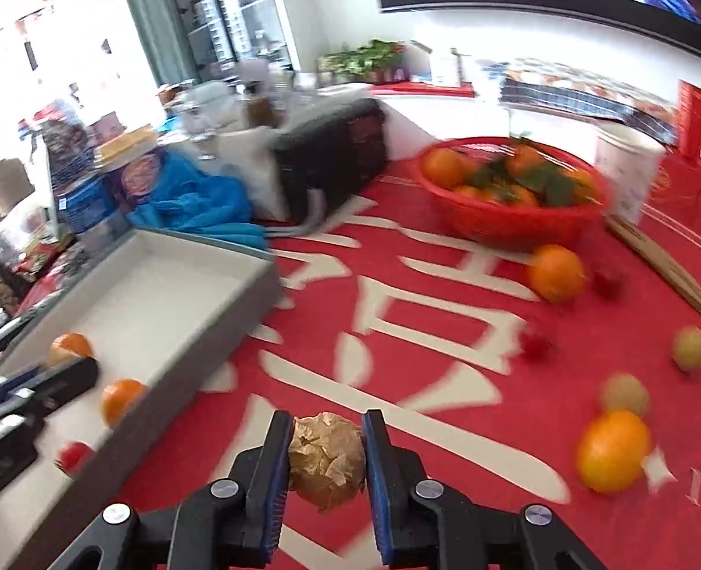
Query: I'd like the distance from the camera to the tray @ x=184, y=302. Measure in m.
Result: Roughly 0.266 metres from the viewpoint.
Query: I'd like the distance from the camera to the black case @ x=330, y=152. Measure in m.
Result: Roughly 0.307 metres from the viewpoint.
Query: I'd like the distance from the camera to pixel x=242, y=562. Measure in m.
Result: Roughly 0.055 metres from the viewpoint.
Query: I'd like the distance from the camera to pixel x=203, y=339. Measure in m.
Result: Roughly 0.192 metres from the viewpoint.
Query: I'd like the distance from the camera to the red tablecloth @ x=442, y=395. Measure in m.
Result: Roughly 0.174 metres from the viewpoint.
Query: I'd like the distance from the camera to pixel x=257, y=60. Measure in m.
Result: Roughly 0.280 metres from the viewpoint.
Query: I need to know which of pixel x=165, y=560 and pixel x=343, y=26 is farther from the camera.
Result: Pixel x=343, y=26.
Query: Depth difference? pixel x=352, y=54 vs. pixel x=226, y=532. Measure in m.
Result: by 1.611 metres
